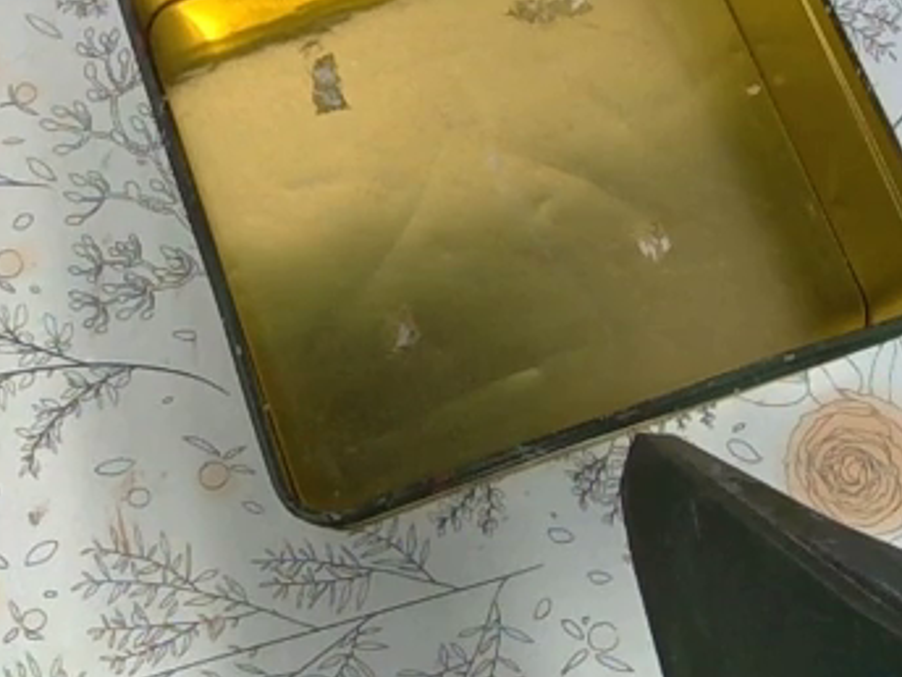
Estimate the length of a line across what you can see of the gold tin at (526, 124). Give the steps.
Real size ~ 17.9 cm
Edge pixels: (200, 234), (834, 21)
Apparent size = sqrt((834 - 200)**2 + (234 - 21)**2) = 669 px
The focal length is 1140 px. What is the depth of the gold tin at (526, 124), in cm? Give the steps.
Distance from the camera = focal length * real size / apparent size = 1140 * 17.9 / 669 = 30.5 cm
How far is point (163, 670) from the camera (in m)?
0.313
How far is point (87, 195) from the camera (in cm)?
34.3
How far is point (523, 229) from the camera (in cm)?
32.7
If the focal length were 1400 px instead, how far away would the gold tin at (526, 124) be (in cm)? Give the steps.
Distance from the camera = focal length * real size / apparent size = 1400 * 17.9 / 669 = 37.5 cm
